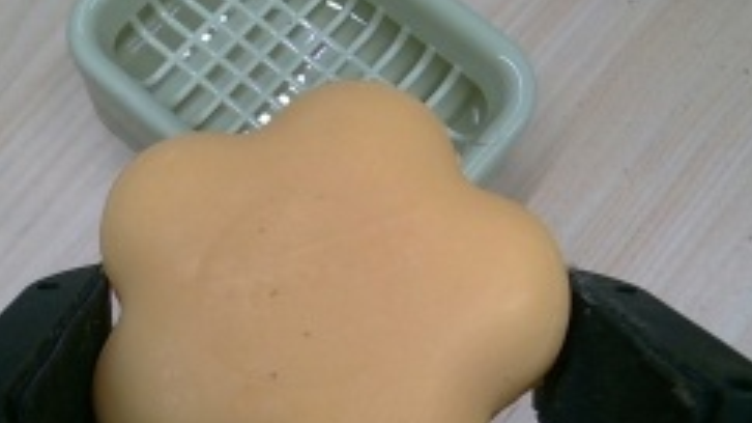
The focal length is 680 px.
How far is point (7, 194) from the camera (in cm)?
21.6
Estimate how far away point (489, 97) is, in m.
0.192
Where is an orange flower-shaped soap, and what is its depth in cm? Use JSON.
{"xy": [343, 290], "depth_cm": 8.0}
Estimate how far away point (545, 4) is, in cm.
22.6
